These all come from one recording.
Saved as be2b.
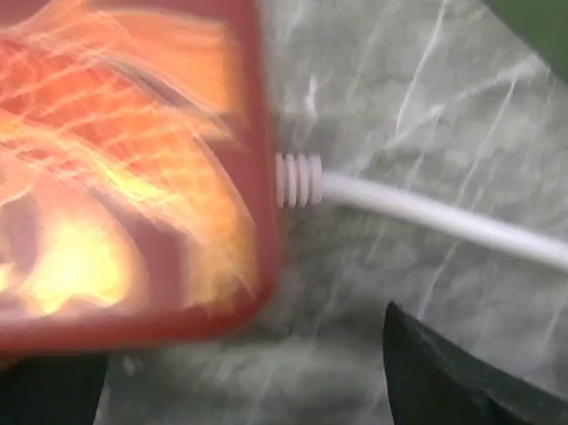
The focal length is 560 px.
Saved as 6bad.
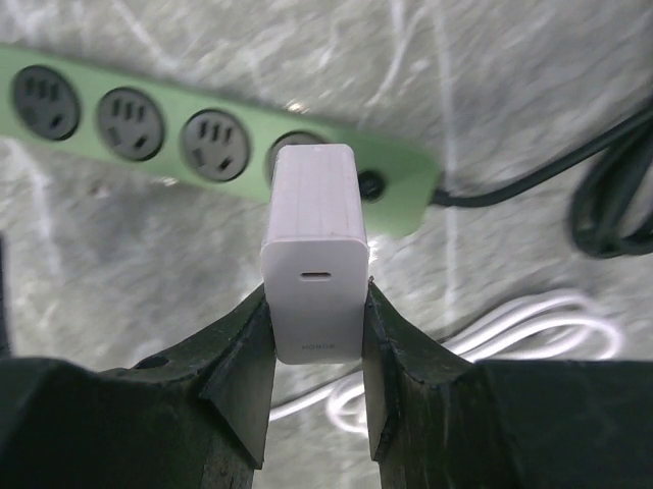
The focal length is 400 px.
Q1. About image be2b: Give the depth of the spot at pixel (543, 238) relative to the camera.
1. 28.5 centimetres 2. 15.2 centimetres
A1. 2

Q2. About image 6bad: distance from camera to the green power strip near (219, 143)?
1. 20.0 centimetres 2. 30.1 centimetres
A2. 1

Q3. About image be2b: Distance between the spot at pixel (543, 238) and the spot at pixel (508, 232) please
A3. 1.0 centimetres

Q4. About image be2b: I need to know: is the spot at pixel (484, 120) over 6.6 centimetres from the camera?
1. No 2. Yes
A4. 2

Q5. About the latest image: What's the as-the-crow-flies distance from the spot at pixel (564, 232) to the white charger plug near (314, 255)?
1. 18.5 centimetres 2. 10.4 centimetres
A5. 1

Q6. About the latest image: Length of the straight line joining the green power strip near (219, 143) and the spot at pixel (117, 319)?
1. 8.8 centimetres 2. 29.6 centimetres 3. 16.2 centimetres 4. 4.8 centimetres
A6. 3

